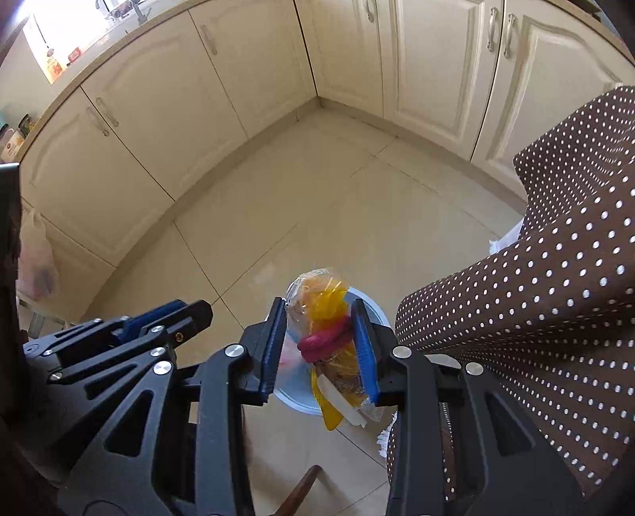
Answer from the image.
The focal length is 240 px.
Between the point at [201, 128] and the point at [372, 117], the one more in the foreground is the point at [201, 128].
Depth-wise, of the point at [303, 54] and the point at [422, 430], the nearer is the point at [422, 430].
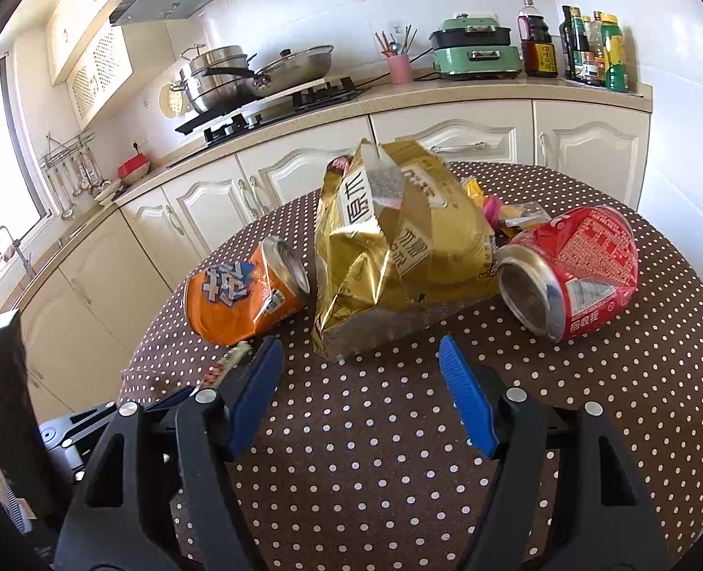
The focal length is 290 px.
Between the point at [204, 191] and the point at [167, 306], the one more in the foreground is the point at [167, 306].
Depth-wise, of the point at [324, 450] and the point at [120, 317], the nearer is the point at [324, 450].
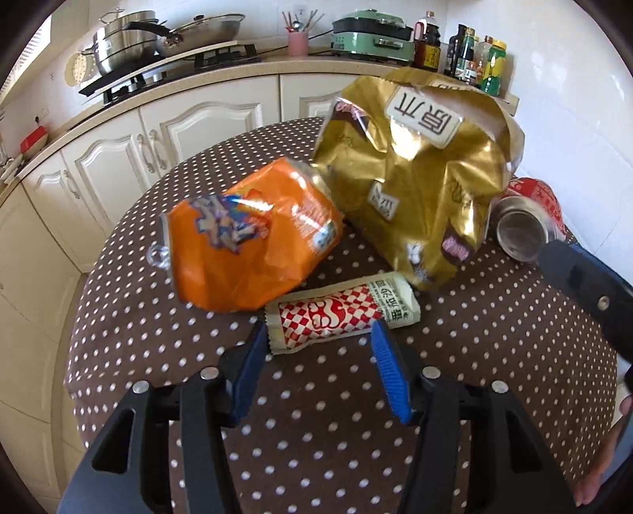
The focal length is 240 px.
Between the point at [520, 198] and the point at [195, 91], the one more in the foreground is the point at [520, 198].
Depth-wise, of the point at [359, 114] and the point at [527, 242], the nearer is the point at [359, 114].
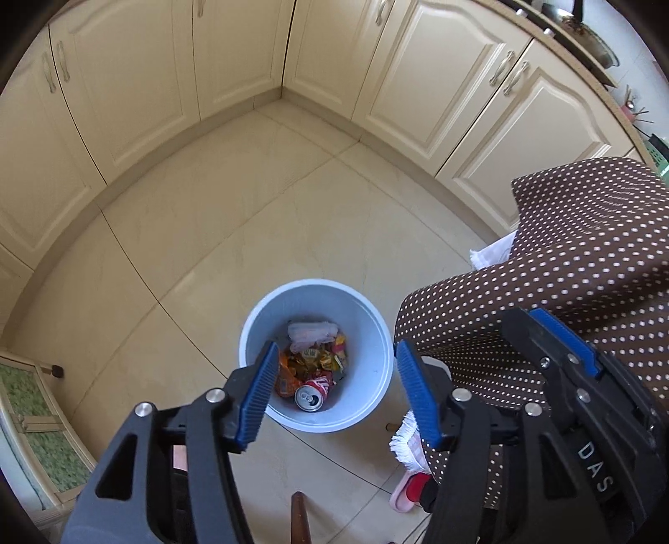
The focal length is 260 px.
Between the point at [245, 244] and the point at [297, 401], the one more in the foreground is the point at [297, 401].
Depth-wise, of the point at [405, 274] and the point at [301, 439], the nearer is the point at [301, 439].
